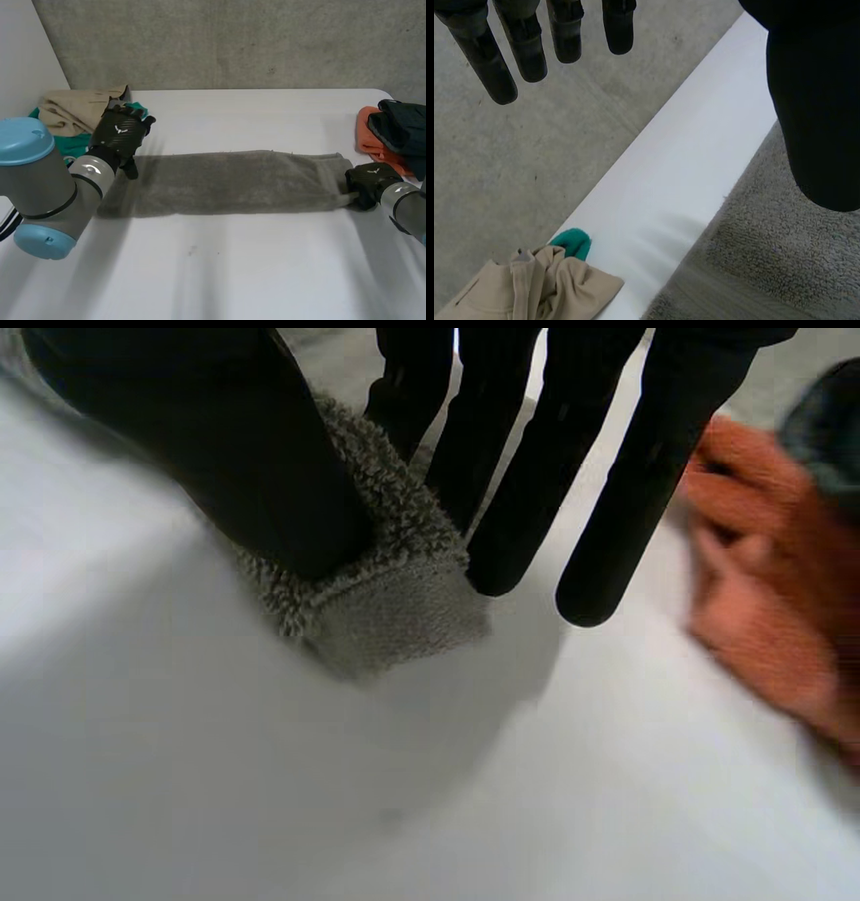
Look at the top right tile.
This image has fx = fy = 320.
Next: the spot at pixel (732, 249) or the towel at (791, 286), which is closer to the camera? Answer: the towel at (791, 286)
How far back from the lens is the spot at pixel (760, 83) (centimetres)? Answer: 42.9 cm
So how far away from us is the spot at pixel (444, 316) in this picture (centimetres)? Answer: 28.4 cm
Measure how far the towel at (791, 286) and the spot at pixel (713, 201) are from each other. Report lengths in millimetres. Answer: 122 mm
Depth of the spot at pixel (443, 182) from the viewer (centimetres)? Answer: 53.2 cm
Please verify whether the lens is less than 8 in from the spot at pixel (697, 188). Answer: no
